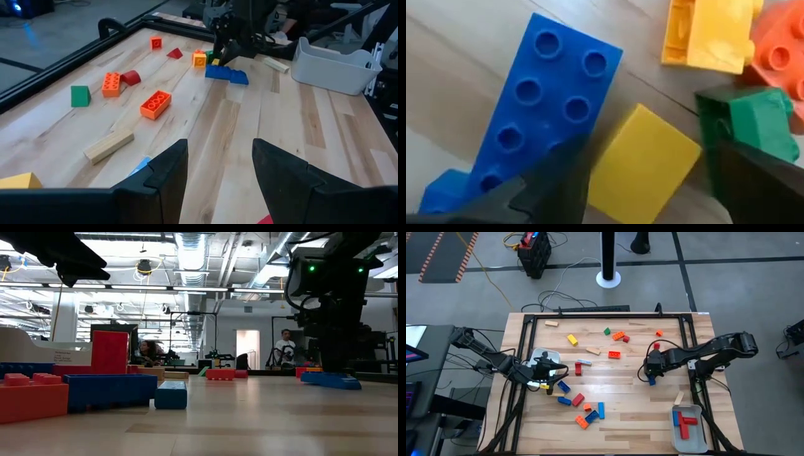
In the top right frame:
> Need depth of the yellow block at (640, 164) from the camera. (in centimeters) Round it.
Close to 11cm.
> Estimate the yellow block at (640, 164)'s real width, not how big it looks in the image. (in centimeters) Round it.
Close to 3cm.
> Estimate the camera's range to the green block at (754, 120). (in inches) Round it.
About 4in.
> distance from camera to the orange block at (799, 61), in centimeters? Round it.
12cm or so.
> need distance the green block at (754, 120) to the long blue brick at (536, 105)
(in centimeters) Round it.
roughly 7cm
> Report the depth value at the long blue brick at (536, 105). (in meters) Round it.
Maybe 0.10m.
